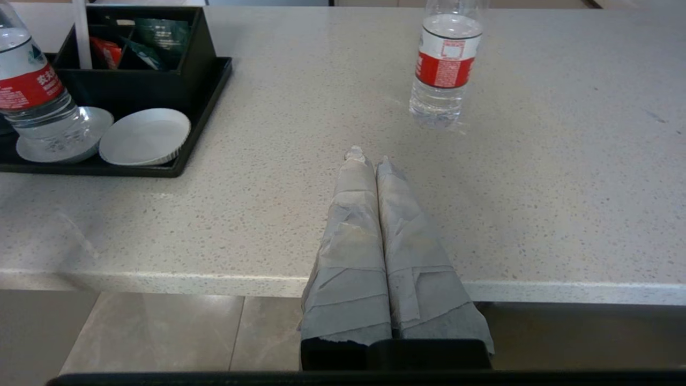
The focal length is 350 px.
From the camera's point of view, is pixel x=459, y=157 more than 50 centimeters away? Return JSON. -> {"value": false}
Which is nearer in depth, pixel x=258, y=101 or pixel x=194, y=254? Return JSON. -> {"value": "pixel x=194, y=254"}
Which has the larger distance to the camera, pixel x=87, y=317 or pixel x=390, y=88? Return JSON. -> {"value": "pixel x=87, y=317"}
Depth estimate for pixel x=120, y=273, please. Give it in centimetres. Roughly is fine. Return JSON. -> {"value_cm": 31}
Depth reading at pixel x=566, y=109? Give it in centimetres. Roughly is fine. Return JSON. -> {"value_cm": 44}
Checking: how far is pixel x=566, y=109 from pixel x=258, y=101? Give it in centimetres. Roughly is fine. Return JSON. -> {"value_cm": 40}
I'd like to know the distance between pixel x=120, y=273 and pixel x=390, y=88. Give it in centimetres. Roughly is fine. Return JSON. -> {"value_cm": 38}
